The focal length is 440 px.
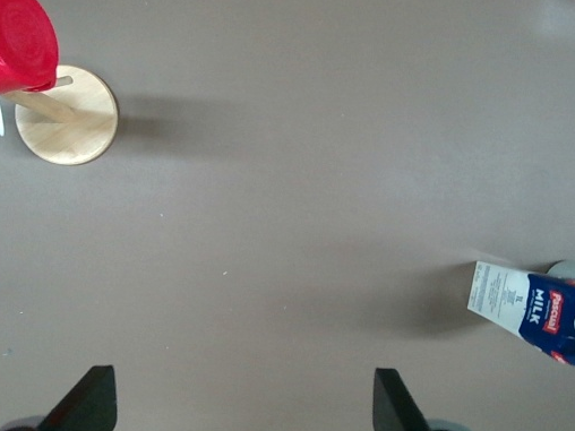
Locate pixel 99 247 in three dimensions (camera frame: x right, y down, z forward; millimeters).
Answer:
(-250, 42, 571)

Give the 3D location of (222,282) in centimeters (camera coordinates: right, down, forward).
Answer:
(-8.8, 9.1, 59.0)

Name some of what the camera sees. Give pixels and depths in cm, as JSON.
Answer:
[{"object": "milk", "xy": [557, 317], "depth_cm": 47.4}]

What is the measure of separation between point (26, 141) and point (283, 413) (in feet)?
1.64

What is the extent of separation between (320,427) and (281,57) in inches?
20.26

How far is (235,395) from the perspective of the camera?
60.0 cm

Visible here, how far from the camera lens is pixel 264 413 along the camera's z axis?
1.986 ft

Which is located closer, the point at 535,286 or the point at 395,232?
the point at 535,286

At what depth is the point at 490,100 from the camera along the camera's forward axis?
0.62 m

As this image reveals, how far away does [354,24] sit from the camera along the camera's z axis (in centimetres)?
59.4

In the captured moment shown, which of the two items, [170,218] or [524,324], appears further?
[170,218]

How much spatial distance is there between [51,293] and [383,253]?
45.1cm

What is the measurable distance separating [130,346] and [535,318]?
504 millimetres

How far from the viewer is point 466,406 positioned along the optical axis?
2.091 ft

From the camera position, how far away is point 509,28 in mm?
617

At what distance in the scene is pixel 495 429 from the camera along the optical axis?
2.112 feet

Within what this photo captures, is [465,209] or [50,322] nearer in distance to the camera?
[50,322]

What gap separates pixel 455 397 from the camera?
63.5 cm
